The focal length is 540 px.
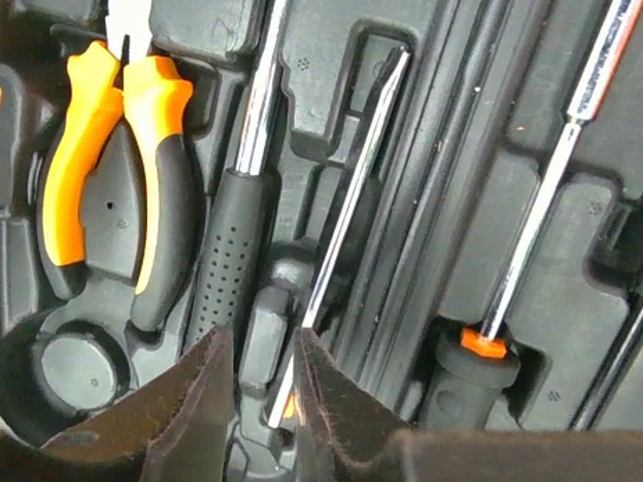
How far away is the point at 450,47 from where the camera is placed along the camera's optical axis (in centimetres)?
14.4

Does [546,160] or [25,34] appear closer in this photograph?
[546,160]

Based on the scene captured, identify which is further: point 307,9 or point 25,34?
point 25,34

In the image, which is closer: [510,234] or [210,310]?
[510,234]

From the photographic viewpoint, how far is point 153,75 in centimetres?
16.6

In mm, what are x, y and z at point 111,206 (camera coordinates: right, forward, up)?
(-75, 189, 12)

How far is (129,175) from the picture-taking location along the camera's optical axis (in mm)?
182

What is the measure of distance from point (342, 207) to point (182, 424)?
0.09m

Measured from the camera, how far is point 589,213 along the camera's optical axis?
15.0 centimetres

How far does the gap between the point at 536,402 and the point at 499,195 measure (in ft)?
0.21

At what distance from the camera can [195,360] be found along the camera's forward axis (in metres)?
0.12

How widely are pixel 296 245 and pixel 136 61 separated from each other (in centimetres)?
7.9

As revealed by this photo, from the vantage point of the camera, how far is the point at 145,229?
187 mm

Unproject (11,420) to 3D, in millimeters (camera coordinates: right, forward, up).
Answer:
(-129, 212, -75)

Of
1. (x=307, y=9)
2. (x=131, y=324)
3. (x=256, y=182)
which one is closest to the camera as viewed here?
(x=307, y=9)

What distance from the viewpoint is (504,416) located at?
173mm

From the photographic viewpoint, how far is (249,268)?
18.3 centimetres

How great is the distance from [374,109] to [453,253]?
47 mm

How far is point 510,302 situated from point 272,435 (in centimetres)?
9.7

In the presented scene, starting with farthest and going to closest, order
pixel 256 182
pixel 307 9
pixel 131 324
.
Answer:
pixel 131 324 > pixel 256 182 > pixel 307 9

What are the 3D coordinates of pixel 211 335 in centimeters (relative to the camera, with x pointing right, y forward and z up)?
(-2.8, 13.6, -2.4)

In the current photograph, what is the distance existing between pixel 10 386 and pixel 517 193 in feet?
0.68

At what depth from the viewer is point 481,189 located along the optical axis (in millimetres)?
155
